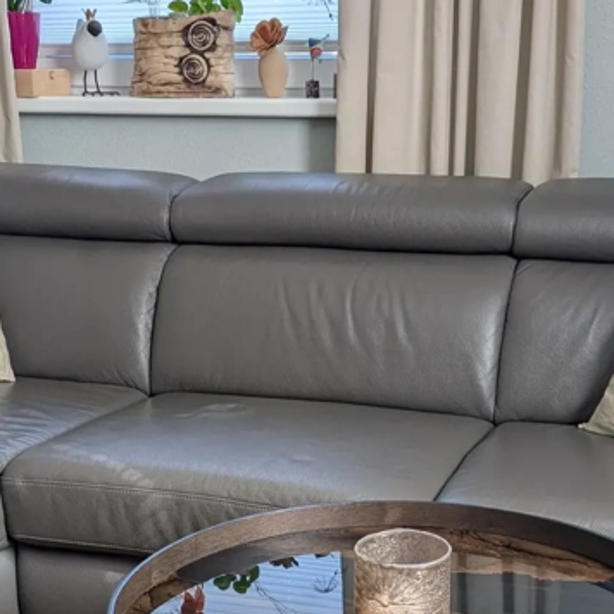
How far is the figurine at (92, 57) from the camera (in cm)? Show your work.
Edges: (85, 9), (97, 95)
True size ≈ 21.1 cm
Apparent size = √((97 − 85)² + (95 − 9)²) = 87 px
Focal length ≈ 1200 px
Depth = focal length × true size ÷ apparent size = 1200 × 21.1 ÷ 87 = 291.0 cm
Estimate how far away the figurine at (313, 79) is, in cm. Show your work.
Edges: (315, 38), (312, 98)
True size ≈ 13.7 cm
Apparent size = √((315 − 312)² + (98 − 38)²) = 60 px
Depth = focal length × true size ÷ apparent size = 1200 × 13.7 ÷ 60 = 274.0 cm
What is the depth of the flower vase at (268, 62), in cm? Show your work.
Edges: (268, 18), (269, 98)
True size ≈ 18.4 cm
Apparent size = √((269 − 268)² + (98 − 18)²) = 80 px
Depth = focal length × true size ÷ apparent size = 1200 × 18.4 ÷ 80 = 276.0 cm
